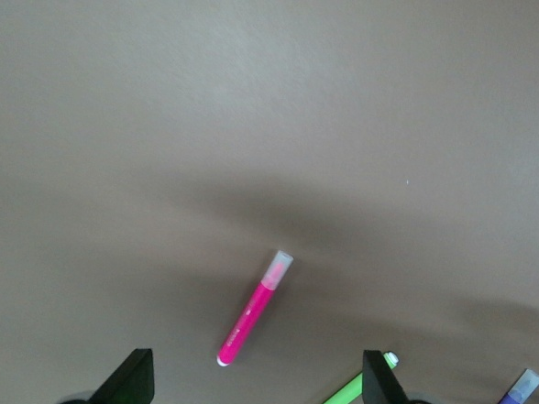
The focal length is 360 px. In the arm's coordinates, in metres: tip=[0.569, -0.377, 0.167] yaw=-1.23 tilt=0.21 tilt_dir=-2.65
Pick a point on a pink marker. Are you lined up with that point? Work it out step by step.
Pink marker: at (253, 309)
Spot straight below the gripper: (263, 236)
Error right in the picture: about -0.011 m
Error up in the picture: about -0.068 m
Picture right, in the arm's axes = (cos(yaw), sin(yaw)) = (cos(-1.23), sin(-1.23)) = (0.334, -0.942)
Picture up, in the arm's axes = (-sin(yaw), cos(yaw)) = (0.942, 0.334)
Move = error right * picture right + error up * picture up = -0.011 * (0.334, -0.942) + (-0.068) * (0.942, 0.334) = (-0.068, -0.012) m
New position = tip + move = (0.569, -0.377) + (-0.068, -0.012) = (0.501, -0.389) m
Distance to move = sqrt((-0.068)^2 + (-0.012)^2) = 0.069 m
Lined up (within 0.02 m)? 0.069 >= 0.02, so no
